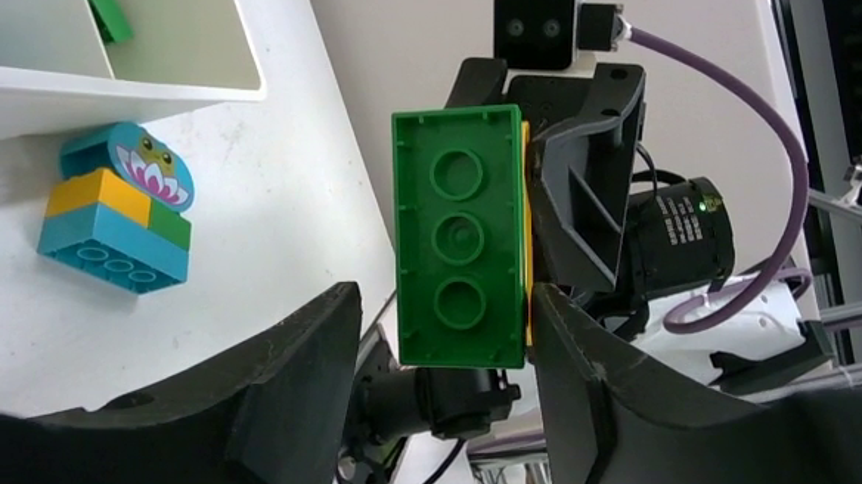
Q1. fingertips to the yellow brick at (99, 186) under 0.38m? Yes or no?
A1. Yes.

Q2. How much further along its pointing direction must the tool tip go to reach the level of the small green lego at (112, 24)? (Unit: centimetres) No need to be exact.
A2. Roughly 20cm.

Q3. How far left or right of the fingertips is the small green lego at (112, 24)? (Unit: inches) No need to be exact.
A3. Left 7in.

